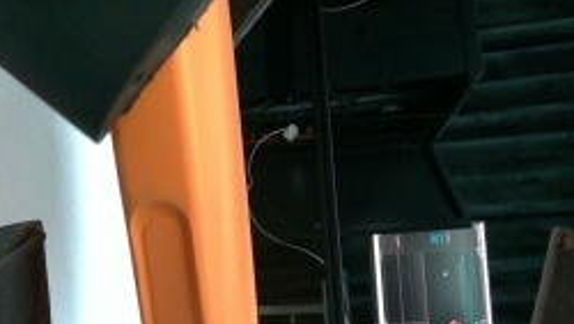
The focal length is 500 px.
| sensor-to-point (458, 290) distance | 1.40 m. |
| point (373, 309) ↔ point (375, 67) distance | 0.67 m. |
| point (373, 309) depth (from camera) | 1.44 m. |
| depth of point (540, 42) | 1.79 m. |
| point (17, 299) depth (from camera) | 0.07 m. |
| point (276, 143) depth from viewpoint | 1.66 m. |
